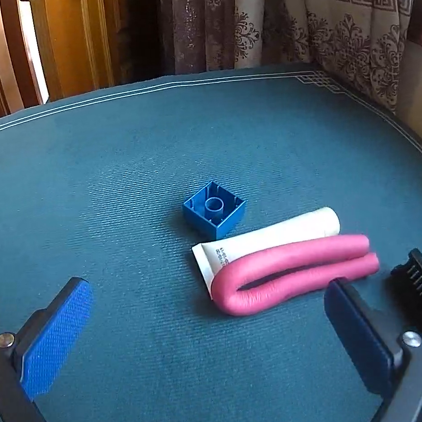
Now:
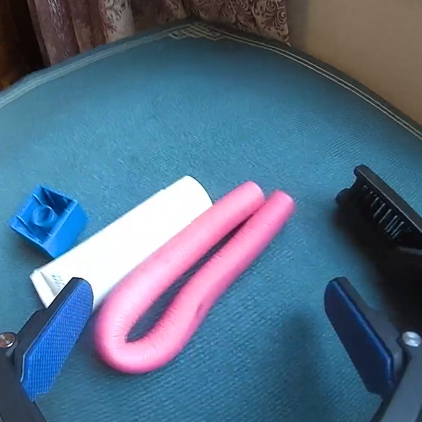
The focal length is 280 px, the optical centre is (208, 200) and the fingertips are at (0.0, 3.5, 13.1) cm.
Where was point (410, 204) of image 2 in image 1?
out of view
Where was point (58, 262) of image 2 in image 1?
[220, 242]
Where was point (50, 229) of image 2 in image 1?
[221, 216]
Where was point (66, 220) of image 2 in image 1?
[233, 213]
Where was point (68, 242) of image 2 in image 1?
[227, 230]
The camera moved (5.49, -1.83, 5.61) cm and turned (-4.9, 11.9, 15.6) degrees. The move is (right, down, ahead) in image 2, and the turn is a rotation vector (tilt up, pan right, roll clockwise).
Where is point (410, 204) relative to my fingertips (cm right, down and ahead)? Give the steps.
In image 1: out of view, so can't triangulate
Depth by eye ≈ 15.6 cm
Right of the camera ≈ 14.0 cm
Down from the camera ≈ 0.3 cm
Offset = (right, down, depth) - fingertips = (14.0, 0.3, 15.6) - (0.0, 3.5, 13.1) = (14.0, -3.2, 2.5) cm
Between the fingers? no
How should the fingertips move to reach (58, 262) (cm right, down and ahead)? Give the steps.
In image 1: (220, 242)
Lens distortion: too large to triangulate
Depth by eye ≈ 12.3 cm
Right of the camera ≈ -7.4 cm
Down from the camera ≈ 3.1 cm
Offset = (right, down, depth) - fingertips = (-7.4, 3.1, 12.3) - (0.0, 3.5, 13.1) = (-7.4, -0.4, -0.8) cm
Between the fingers? no
